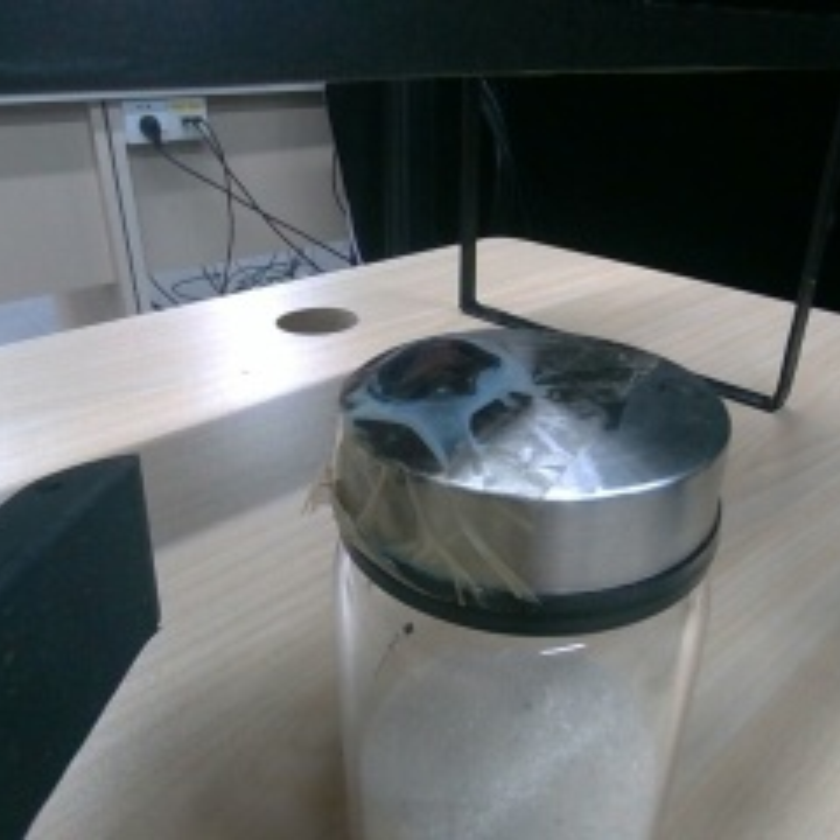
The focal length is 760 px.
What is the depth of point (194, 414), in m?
0.34
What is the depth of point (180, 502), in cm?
27.5
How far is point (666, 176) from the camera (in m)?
1.21
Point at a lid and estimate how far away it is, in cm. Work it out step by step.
Location: (533, 446)
Opposite edges: (334, 467), (719, 467)
Size in pixels = 719 - 334 = 385 px
True size ≈ 4.9 cm
Distance = focal length * true size / size in pixels = 760 * 4.9 / 385 = 9.7 cm
